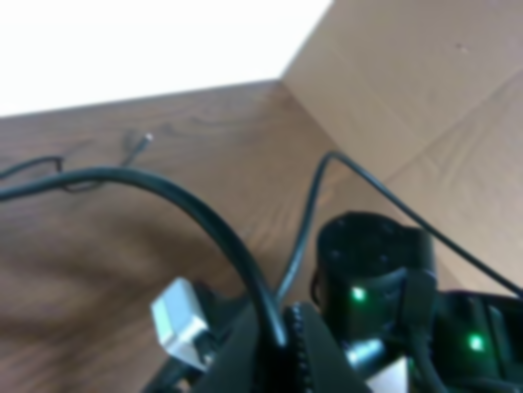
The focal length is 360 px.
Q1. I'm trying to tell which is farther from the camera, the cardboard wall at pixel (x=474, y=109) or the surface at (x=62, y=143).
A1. cardboard wall at pixel (x=474, y=109)

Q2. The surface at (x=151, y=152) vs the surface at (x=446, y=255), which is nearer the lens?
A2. surface at (x=151, y=152)

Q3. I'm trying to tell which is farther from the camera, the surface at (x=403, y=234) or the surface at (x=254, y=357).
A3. surface at (x=403, y=234)

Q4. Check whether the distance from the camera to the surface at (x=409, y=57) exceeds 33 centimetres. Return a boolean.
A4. True

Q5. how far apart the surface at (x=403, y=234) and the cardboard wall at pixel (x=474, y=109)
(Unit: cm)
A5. 69.5

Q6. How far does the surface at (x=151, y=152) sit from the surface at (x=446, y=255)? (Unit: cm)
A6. 76.0

